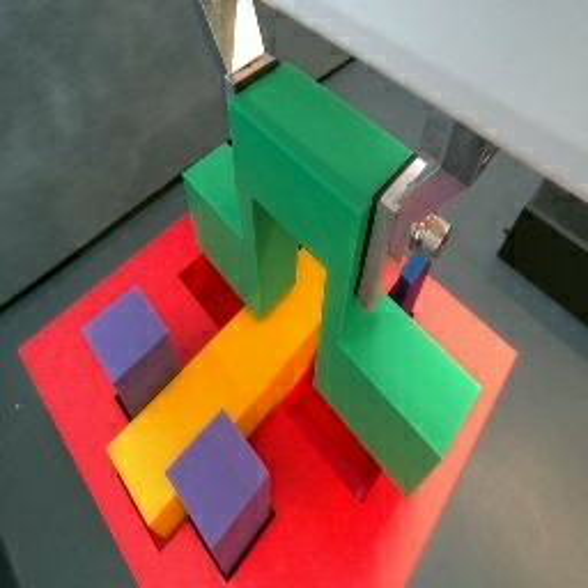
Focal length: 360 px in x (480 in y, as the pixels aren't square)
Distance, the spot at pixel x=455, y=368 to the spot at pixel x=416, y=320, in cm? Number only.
9.7
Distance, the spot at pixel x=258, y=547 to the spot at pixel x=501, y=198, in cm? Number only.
36.8
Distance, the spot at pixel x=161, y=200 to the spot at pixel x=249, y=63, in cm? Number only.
25.1
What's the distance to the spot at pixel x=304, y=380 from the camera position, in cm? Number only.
26.5
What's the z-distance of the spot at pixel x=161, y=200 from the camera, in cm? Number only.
36.8
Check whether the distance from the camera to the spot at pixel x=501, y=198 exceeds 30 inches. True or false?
false
